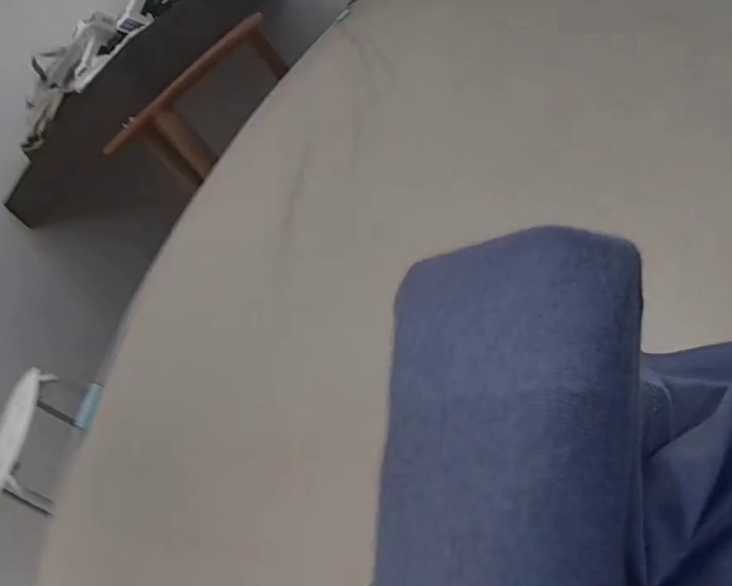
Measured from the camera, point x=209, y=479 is 26.7 cm away.
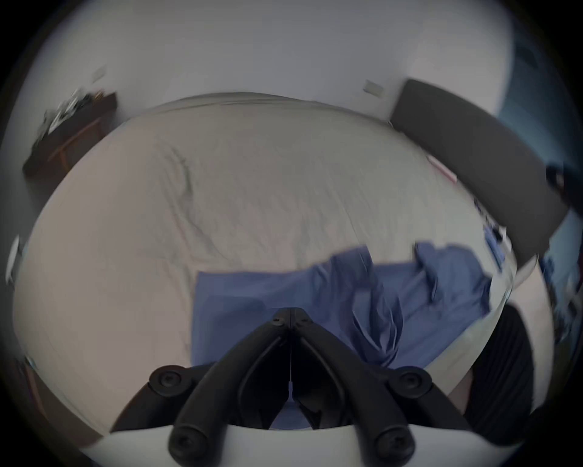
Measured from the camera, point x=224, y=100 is 74.1 cm away.
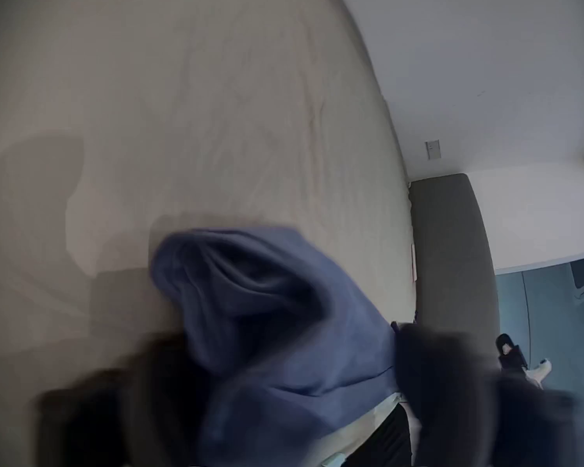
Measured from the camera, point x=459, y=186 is 128.1 cm away.
